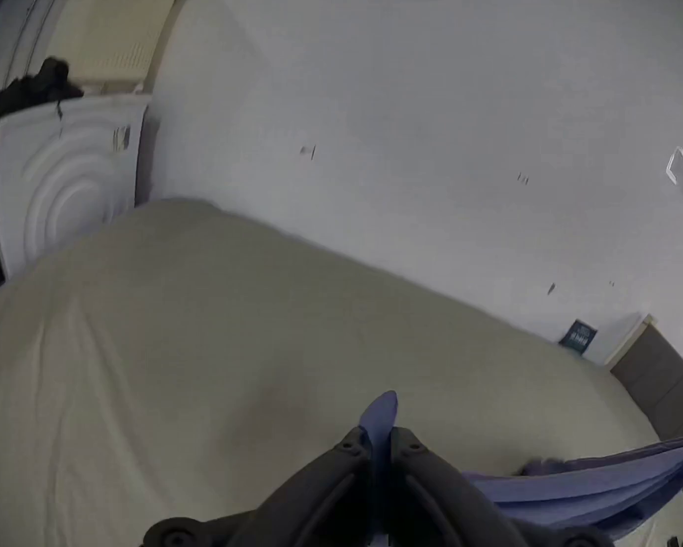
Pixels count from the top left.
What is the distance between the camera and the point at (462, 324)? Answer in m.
0.751 meters.
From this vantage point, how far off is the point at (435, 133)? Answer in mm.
744 millimeters.
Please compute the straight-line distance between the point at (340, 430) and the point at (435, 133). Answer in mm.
799 millimeters.
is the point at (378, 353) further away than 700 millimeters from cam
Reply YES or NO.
NO.
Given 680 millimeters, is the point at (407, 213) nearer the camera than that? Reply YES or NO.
NO.
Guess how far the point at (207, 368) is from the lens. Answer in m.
0.372 meters.
